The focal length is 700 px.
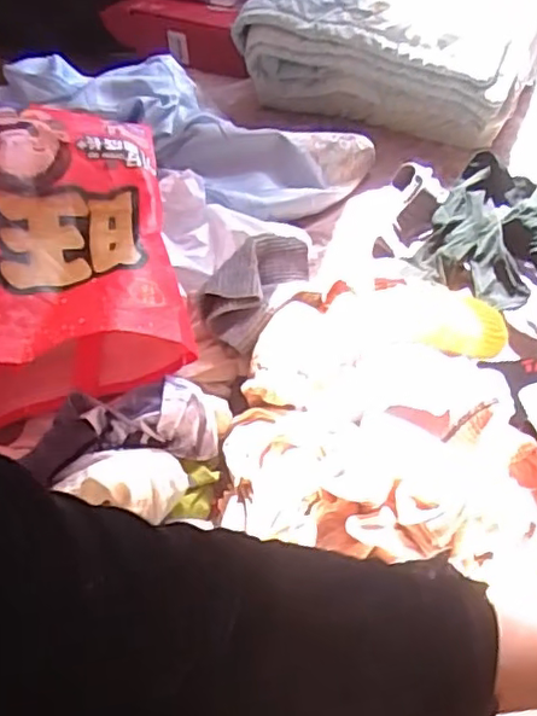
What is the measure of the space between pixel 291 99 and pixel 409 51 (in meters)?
0.23

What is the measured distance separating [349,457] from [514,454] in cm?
15.5

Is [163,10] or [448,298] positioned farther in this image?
[163,10]

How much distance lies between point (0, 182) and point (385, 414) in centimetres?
43.9

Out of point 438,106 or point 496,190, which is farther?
point 438,106

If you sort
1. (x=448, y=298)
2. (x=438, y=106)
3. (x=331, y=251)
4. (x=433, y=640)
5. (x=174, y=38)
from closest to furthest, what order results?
(x=433, y=640) → (x=448, y=298) → (x=331, y=251) → (x=438, y=106) → (x=174, y=38)

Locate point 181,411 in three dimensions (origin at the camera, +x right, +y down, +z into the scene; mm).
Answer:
(-74, 47, 642)

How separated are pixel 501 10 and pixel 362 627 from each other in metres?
1.10

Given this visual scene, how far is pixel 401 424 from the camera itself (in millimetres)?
619

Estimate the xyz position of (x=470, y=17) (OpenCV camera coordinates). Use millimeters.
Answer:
(319, -536, 1077)

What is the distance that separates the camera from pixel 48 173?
74.9cm

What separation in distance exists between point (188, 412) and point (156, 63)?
0.62 metres

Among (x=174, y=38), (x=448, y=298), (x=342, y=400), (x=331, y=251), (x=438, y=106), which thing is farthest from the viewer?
(x=174, y=38)

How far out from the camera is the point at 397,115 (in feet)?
3.83

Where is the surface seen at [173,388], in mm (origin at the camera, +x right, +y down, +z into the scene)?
(-83, 27, 651)

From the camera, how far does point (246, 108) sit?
128.6cm

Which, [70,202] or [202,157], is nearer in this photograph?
[70,202]

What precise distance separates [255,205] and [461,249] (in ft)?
0.93

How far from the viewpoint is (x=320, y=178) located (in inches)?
41.94

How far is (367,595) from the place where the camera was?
1.163ft

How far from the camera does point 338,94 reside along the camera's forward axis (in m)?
1.17

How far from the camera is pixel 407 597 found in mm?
353

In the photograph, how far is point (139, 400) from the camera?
2.189ft
